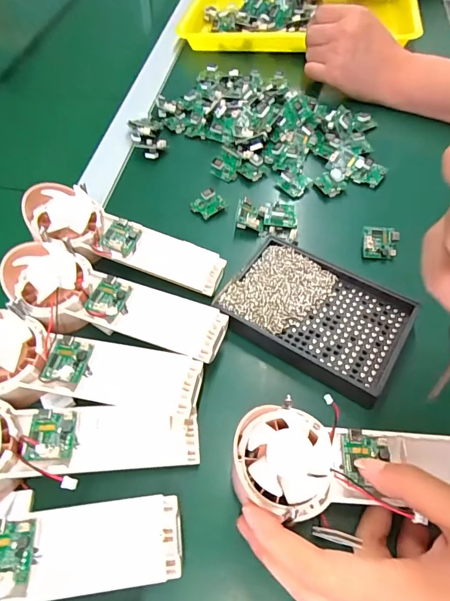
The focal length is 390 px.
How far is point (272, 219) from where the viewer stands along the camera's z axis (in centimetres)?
38.1

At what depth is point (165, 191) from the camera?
44.6 cm

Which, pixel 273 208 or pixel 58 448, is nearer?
pixel 58 448

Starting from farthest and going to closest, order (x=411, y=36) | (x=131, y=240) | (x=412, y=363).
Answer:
(x=411, y=36)
(x=131, y=240)
(x=412, y=363)

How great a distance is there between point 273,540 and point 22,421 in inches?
7.01

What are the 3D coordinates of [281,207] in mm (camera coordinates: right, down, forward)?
(56, -92, 388)

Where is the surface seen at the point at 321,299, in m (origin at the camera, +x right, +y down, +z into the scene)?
(0.078, 0.000, 0.320)

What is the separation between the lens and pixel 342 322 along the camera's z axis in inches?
12.21

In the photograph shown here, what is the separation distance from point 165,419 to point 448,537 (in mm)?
168

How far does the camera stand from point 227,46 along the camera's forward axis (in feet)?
1.815

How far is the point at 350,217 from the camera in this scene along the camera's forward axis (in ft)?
1.334

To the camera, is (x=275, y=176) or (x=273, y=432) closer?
(x=273, y=432)

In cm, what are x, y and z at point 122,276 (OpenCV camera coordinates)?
(-8.3, -1.9, 31.5)

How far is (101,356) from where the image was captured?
0.937ft

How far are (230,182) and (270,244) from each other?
11.7cm

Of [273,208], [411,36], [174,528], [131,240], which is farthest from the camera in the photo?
[411,36]

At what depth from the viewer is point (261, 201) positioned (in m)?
0.423

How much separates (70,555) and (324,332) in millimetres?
219

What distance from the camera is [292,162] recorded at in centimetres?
42.5

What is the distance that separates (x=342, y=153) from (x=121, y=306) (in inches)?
11.22

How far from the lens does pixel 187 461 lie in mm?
256

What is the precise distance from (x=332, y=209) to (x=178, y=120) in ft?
0.705

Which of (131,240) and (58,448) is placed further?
(131,240)
